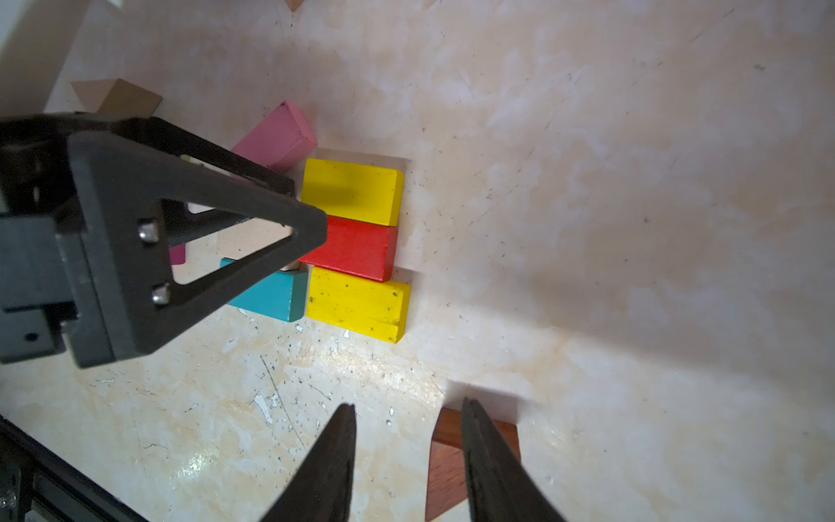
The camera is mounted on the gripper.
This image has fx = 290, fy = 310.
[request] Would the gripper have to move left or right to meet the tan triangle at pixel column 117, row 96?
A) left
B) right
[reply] A)
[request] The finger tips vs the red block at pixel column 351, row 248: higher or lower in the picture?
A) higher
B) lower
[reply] B)
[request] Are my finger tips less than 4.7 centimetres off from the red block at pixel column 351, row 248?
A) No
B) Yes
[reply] A)
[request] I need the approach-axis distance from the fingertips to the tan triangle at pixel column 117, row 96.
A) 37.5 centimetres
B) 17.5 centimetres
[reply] B)
